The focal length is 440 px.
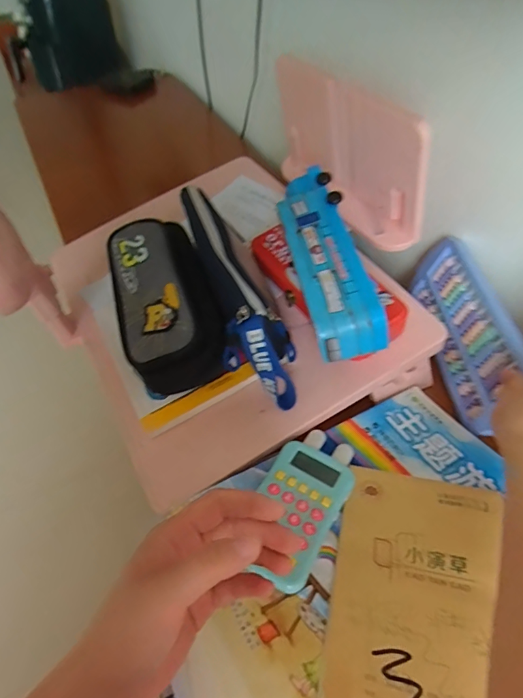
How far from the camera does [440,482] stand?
15.62 inches

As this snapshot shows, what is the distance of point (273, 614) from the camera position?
323 mm

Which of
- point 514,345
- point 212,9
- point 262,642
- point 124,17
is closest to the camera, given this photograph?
point 262,642

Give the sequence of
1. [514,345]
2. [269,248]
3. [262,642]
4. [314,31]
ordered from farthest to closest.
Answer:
[314,31] > [269,248] > [514,345] > [262,642]

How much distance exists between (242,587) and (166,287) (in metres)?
0.285

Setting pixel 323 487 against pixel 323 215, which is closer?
pixel 323 487

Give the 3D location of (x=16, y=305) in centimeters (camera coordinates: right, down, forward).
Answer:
(-22.2, -3.9, 39.9)

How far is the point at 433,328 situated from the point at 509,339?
0.233 feet

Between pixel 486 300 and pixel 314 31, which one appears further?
pixel 314 31

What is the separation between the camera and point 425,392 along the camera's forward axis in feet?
1.625

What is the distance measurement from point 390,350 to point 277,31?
62.5 cm

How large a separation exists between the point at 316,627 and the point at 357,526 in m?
0.084

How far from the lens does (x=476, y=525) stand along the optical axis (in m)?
0.360

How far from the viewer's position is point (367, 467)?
15.96 inches

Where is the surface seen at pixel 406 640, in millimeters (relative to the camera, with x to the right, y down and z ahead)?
(101, 203, 306)

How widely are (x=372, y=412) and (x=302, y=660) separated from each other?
232 millimetres

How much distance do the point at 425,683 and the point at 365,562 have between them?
81mm

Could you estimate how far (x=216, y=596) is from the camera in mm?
277

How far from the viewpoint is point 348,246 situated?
42.4 centimetres

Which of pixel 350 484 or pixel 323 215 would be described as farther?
pixel 323 215

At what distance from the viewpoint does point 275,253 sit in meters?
0.518

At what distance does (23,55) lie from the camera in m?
1.478

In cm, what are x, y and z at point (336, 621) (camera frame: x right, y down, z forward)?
(5.5, 19.7, 31.9)
